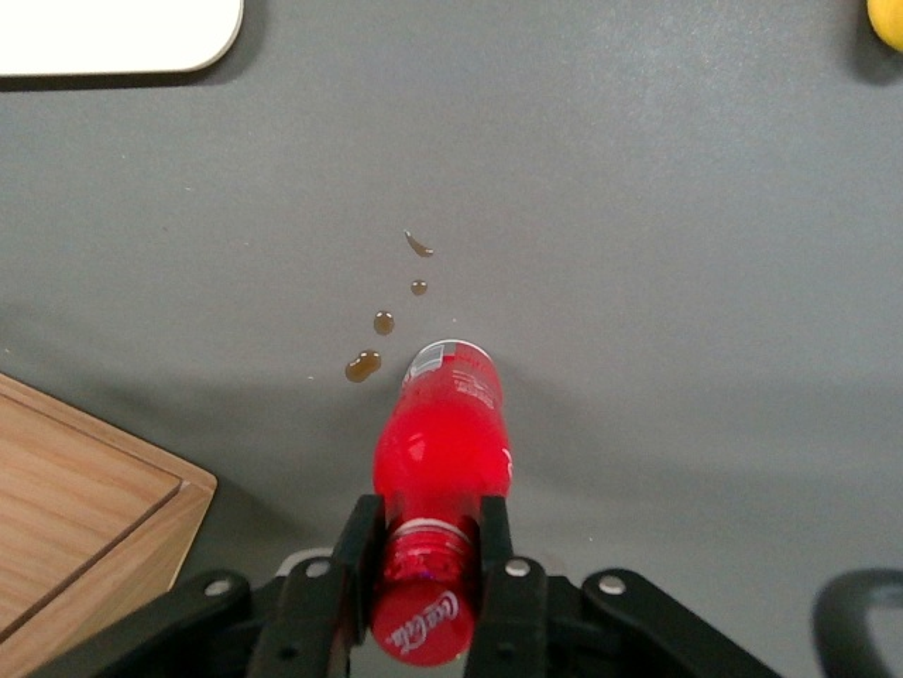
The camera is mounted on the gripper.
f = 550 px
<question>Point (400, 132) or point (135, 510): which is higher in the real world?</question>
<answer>point (135, 510)</answer>
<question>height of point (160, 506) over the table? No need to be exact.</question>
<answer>approximately 2 inches</answer>
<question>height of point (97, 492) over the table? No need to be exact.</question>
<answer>approximately 2 inches</answer>
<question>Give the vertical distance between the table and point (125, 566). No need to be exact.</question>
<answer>approximately 4 inches</answer>
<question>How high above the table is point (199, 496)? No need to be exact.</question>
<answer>approximately 1 inch</answer>
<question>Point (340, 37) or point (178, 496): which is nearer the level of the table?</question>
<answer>point (340, 37)</answer>
